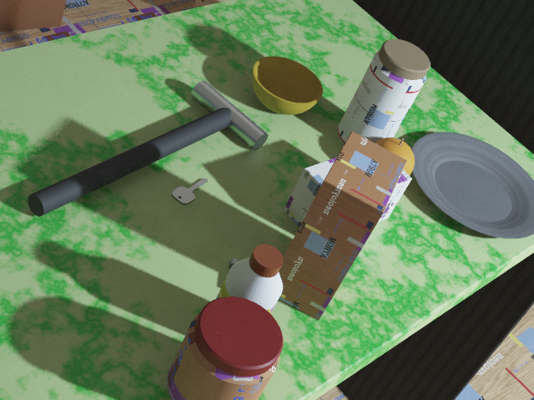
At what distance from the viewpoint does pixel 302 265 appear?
98.7 centimetres

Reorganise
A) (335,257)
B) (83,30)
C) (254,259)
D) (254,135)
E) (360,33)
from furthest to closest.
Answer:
(83,30), (360,33), (254,135), (335,257), (254,259)

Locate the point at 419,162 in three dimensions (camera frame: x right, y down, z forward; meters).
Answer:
(0.200, -0.050, 1.265)

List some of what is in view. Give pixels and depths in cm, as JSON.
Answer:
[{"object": "jar", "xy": [226, 352], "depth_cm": 82.6}, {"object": "hammer", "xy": [153, 150], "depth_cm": 109.0}]

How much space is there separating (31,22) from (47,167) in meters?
1.469

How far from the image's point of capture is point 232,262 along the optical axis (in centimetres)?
102.6

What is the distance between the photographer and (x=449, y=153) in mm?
1314

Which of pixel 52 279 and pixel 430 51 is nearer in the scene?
pixel 52 279

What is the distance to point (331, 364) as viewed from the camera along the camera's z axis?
0.986m

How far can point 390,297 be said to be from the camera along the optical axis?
1.085 meters

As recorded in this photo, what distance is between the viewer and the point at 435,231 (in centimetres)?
119.8

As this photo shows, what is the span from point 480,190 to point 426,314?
0.266 meters

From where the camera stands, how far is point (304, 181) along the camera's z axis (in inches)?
42.88

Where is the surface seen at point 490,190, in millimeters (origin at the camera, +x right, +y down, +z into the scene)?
(300, -13, 1293)

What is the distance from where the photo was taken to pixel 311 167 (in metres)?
1.088

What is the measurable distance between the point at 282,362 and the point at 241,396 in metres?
0.126

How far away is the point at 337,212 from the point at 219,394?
0.700 feet

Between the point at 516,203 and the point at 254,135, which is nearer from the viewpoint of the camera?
the point at 254,135
